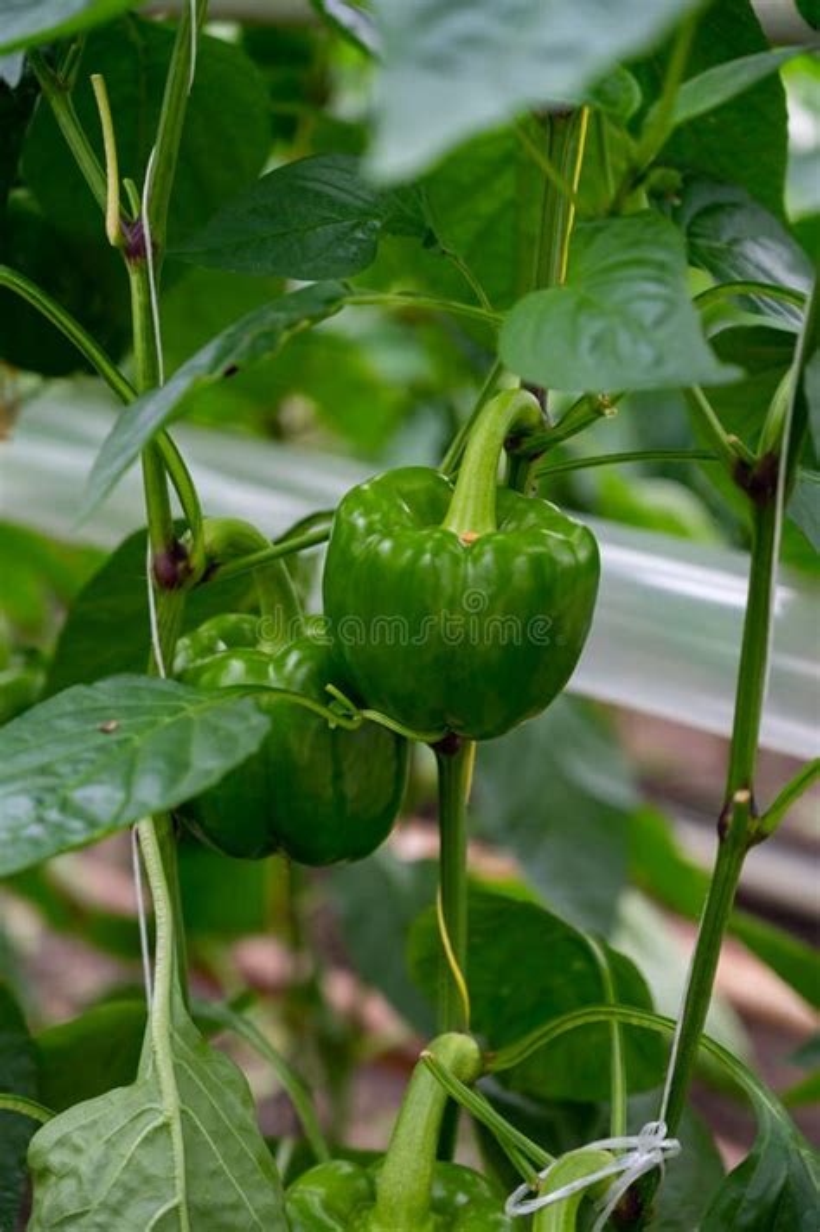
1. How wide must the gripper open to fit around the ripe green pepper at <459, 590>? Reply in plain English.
For the ripe green pepper at <459, 590>, the width is 85mm.
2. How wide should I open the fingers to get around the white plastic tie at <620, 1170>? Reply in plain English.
The physical width of the white plastic tie at <620, 1170> comes out to 21mm.
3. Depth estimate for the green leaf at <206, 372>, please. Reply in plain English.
From where the picture was taken, the green leaf at <206, 372> is about 674mm away.
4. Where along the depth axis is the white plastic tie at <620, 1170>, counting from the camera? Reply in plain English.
The white plastic tie at <620, 1170> is at a depth of 756mm.
